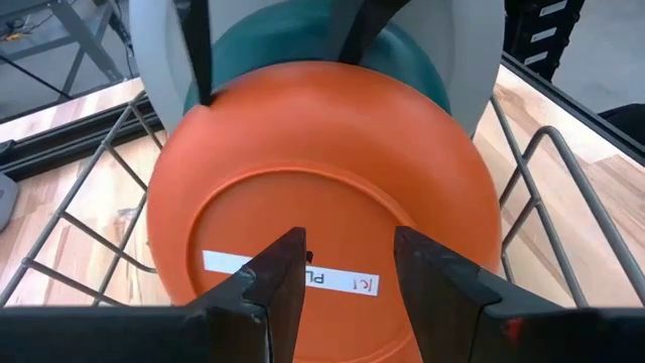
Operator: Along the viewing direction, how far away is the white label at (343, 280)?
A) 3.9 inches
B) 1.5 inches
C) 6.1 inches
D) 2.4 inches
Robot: C
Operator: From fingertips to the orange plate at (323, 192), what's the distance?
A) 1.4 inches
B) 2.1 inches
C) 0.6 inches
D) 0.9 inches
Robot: A
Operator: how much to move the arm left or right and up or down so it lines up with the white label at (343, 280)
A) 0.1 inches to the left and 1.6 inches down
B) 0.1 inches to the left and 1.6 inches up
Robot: A
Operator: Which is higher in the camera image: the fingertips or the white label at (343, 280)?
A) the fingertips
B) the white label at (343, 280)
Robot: A
